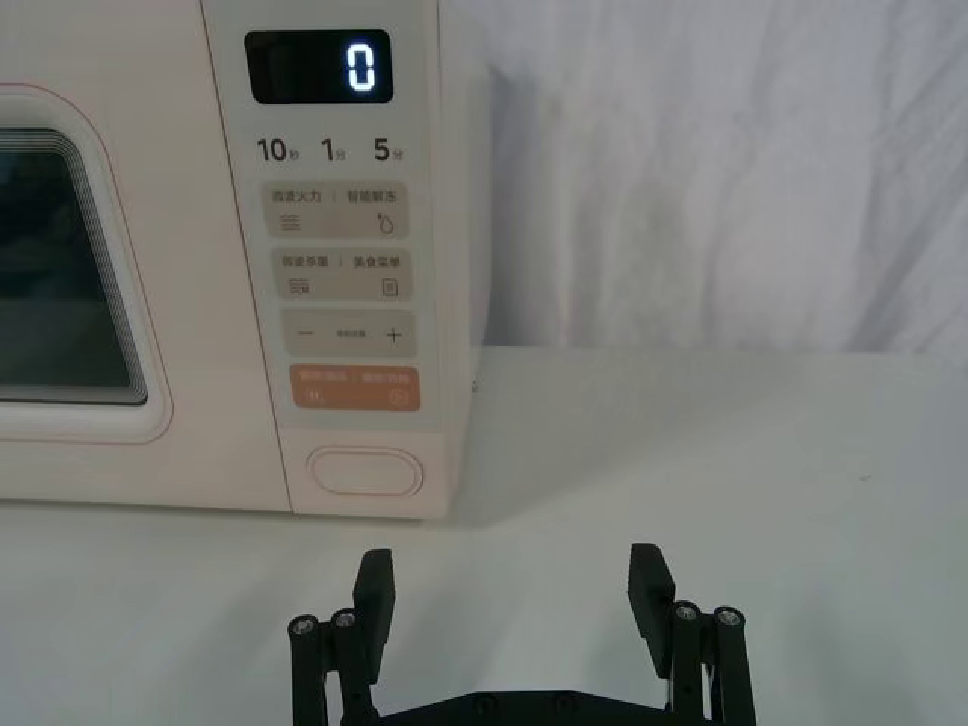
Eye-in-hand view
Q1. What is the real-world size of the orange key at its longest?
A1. 5.8 cm.

